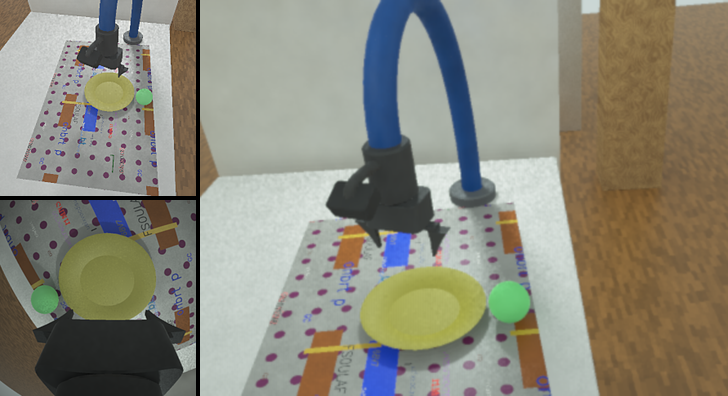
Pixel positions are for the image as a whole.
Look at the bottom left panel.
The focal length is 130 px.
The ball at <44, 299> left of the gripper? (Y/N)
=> Y
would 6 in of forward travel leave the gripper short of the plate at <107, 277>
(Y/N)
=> N
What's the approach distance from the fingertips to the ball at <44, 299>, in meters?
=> 0.066 m
